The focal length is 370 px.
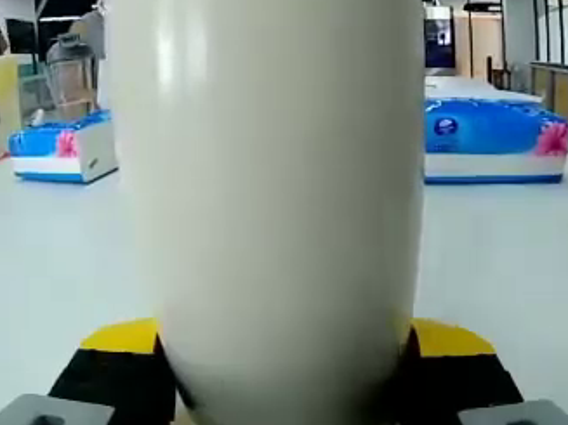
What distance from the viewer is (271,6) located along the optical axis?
0.156 ft

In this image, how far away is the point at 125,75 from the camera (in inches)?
2.33

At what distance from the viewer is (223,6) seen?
0.048 meters

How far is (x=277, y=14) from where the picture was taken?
0.048 meters

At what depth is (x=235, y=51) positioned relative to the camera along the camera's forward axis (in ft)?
0.164

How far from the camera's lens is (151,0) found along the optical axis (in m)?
0.051

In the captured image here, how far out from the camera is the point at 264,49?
0.163 ft

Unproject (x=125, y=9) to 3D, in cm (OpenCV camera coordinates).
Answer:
(-2.9, -3.5, 5.4)

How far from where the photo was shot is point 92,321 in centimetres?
15.3

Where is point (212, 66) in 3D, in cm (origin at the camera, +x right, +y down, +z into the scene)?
(-1.1, -2.2, 5.1)

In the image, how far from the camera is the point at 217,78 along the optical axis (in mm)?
52

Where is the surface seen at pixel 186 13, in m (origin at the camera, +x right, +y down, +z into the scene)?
(-0.016, -0.030, 0.049)
